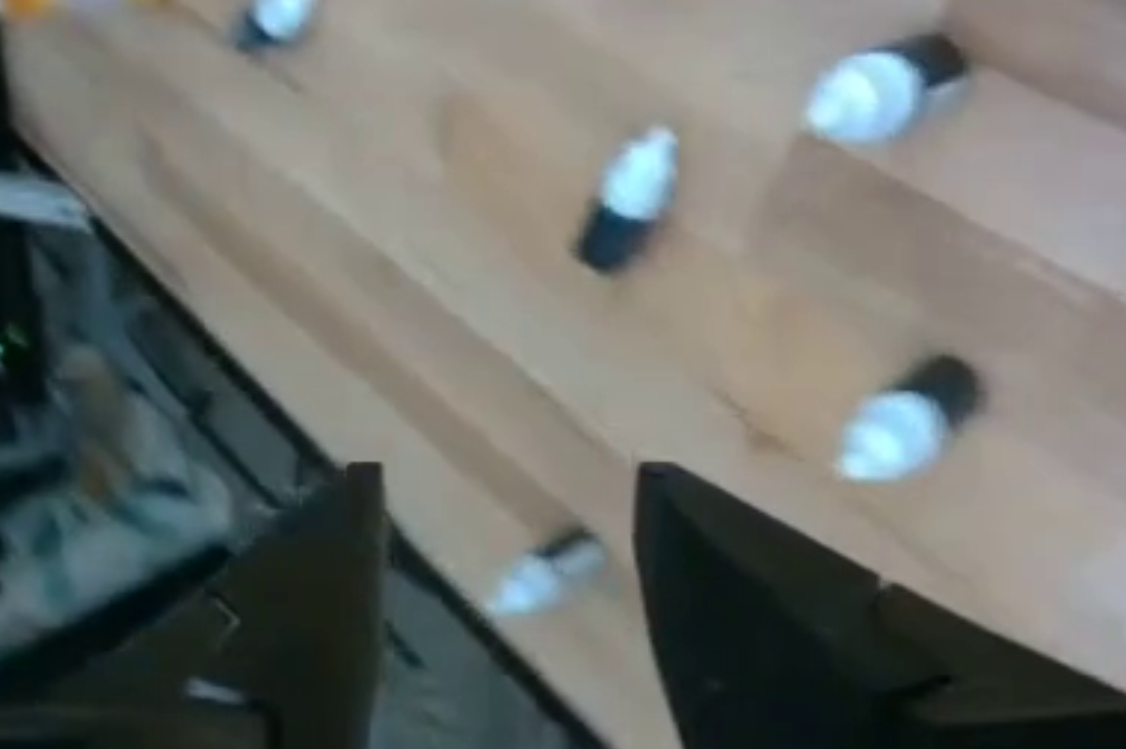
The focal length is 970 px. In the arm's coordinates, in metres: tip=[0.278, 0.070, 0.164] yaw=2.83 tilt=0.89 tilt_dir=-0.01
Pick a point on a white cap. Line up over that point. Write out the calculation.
White cap: at (899, 424)
Spot straight below the gripper: (1110, 151)
Error right in the picture ≈ -0.011 m
Error up in the picture ≈ -0.061 m
Picture right, in the arm's axes = (cos(yaw), sin(yaw)) = (cos(2.83), sin(2.83)) = (-0.952, 0.307)
Picture up, in the arm's axes = (-sin(yaw), cos(yaw)) = (-0.307, -0.952)
Move = error right * picture right + error up * picture up = -0.011 * (-0.952, 0.307) + (-0.061) * (-0.307, -0.952) = (0.029, 0.055) m
New position = tip + move = (0.278, 0.070) + (0.029, 0.055) = (0.307, 0.125) m
Distance to move = sqrt(0.029^2 + 0.055^2) = 0.062 m
Lined up before moving (within 0.02 m)? 0.062 >= 0.02, so no
